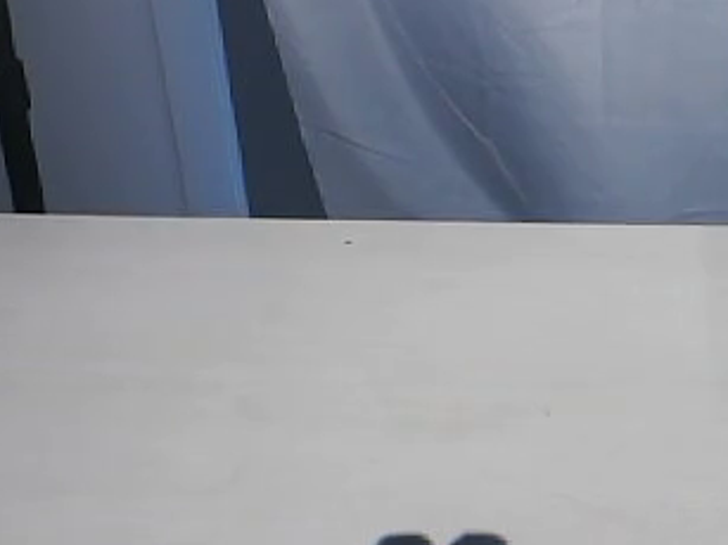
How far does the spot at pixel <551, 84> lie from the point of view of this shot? 0.860 metres
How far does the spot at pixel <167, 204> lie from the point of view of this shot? 1.223 metres
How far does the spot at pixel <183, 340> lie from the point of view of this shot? 0.605 metres
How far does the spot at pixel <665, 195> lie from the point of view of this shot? 0.861 metres
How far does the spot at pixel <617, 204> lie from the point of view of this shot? 0.885 metres
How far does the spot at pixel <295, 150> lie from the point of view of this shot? 1.080 metres
